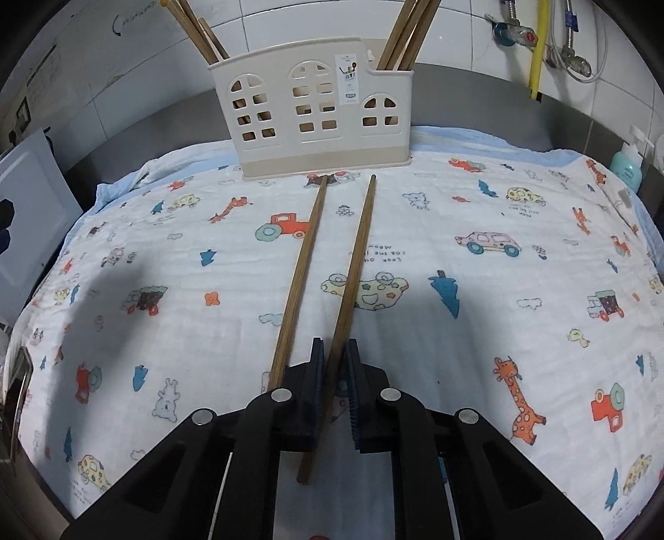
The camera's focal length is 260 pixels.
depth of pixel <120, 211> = 289 mm
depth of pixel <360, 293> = 149 mm
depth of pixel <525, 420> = 88 mm
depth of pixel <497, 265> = 152 mm
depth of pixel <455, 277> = 149 mm
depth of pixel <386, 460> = 92 mm
